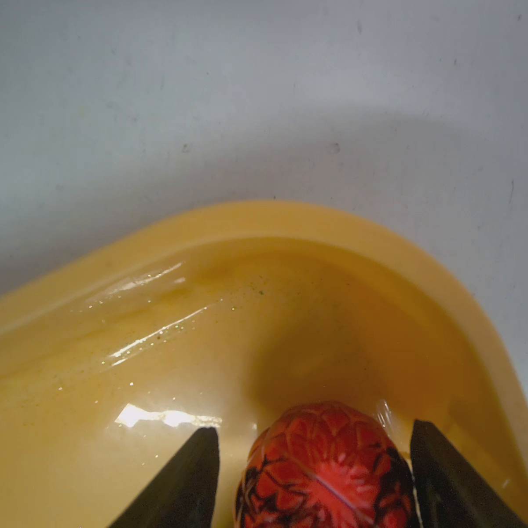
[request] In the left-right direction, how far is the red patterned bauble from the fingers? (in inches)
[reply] 0.2 inches to the right
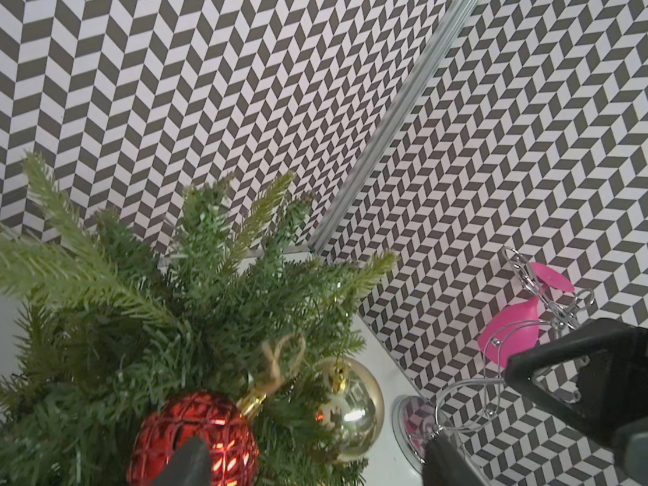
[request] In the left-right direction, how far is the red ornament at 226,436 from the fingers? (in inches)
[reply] 0.9 inches to the left
